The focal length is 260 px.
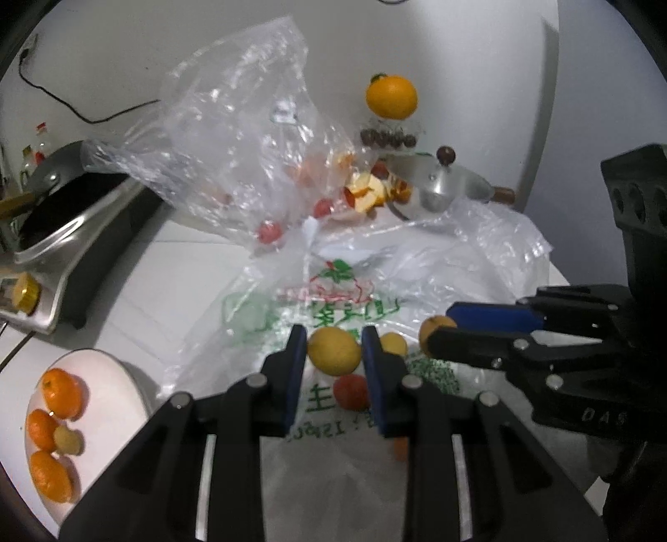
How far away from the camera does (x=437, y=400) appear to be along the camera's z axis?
67 millimetres

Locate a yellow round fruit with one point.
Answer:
(334, 352)

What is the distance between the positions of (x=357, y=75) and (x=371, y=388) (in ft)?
1.896

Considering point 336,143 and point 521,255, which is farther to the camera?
point 336,143

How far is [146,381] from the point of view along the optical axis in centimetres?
15.7

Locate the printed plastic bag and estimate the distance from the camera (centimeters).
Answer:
[334,305], 22.4 centimeters

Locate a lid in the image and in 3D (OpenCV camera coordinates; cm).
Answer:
[442, 192], at (14.3, -10.3, 30.3)

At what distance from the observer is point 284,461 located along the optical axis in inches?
5.08

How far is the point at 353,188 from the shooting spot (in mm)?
384

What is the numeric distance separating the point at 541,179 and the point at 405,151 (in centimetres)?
33.5

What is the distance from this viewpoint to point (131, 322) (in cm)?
19.8

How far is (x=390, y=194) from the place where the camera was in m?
0.355

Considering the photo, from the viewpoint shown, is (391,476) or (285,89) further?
(285,89)

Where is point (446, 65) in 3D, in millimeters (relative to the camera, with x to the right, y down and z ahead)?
(271, -490, 420)

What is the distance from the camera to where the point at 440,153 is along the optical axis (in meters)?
0.310

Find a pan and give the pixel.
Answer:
[70,225]

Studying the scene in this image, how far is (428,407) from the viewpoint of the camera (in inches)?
2.55

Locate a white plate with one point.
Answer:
(108, 372)

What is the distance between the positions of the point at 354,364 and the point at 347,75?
557mm

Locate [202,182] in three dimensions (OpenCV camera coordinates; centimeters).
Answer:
(-16.3, -11.0, 27.7)

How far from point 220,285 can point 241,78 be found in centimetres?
22.2

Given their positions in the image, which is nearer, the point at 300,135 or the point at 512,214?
the point at 512,214

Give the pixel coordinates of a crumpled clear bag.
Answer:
[233, 138]
